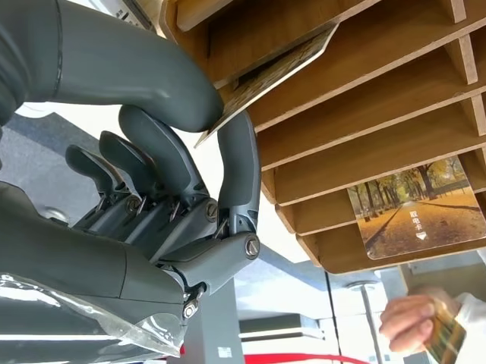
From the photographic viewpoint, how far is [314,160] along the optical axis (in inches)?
6.95

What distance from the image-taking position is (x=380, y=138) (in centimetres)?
16.1

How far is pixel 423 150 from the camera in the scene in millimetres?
148

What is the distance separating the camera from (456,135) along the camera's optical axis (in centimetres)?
14.3

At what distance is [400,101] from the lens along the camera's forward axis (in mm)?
139

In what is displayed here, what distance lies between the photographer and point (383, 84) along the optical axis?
147 millimetres

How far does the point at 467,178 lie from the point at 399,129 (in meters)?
0.036

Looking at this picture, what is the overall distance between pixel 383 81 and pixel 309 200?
0.247 feet

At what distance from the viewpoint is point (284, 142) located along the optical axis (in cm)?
16.3

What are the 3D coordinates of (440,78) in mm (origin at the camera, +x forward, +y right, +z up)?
(135, 78, 41)

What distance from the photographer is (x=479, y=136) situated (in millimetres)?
138

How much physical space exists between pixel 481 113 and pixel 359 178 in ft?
0.170

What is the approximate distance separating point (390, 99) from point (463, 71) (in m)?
0.026

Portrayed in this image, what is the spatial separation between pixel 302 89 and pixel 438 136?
63 millimetres

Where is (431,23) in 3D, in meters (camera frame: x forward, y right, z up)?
(0.121, 0.067, 0.056)

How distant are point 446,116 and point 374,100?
33 mm

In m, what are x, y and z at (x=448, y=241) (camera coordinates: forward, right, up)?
(0.153, 0.092, -0.027)

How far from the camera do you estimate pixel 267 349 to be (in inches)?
207.41
